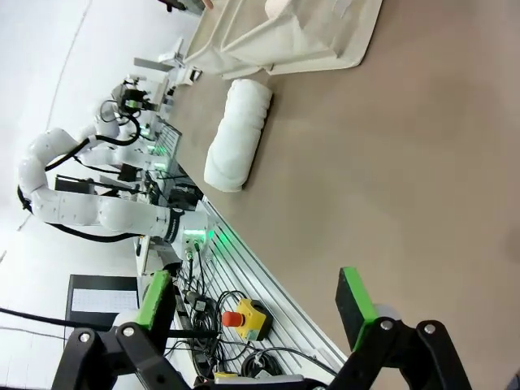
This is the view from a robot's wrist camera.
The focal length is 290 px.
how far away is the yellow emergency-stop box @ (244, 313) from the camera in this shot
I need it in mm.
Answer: 640 mm
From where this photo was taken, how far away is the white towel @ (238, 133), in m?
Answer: 0.513 m
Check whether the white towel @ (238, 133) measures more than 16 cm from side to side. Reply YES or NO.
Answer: NO
